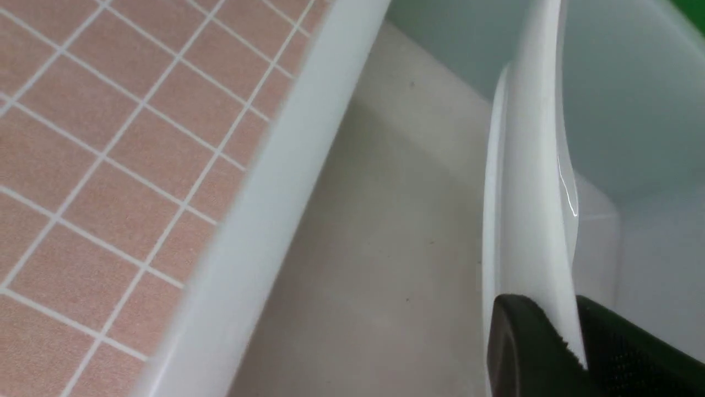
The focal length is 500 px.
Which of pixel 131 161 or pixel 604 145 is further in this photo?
pixel 604 145

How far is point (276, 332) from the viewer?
0.282 m

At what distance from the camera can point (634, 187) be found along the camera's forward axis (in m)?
0.444

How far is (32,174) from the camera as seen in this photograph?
0.239m

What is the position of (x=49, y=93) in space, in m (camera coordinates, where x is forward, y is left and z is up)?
(0.250, 0.153, 0.056)

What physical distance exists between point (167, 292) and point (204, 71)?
5.14 inches

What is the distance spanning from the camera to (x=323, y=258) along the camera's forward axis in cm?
30.9

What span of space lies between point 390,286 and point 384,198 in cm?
6.1

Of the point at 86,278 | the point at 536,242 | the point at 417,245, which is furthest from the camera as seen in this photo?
the point at 417,245

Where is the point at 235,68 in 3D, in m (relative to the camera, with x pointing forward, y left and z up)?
(0.308, 0.074, 0.084)

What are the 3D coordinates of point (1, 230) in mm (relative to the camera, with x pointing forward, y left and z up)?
(227, 161, -12)

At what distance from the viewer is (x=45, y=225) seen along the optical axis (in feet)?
0.776

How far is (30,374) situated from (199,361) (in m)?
0.145

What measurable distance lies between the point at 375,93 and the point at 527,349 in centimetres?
28.9

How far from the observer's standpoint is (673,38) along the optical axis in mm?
315

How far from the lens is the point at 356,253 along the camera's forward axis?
12.67 inches

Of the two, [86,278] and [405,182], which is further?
[405,182]

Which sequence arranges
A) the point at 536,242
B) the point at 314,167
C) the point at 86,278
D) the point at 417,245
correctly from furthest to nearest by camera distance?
the point at 417,245
the point at 86,278
the point at 314,167
the point at 536,242

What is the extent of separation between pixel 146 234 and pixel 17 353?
0.075 m

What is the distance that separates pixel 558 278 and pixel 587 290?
0.361 m

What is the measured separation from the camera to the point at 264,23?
0.326 metres

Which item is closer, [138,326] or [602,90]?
[138,326]

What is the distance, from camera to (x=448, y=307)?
34.9 centimetres
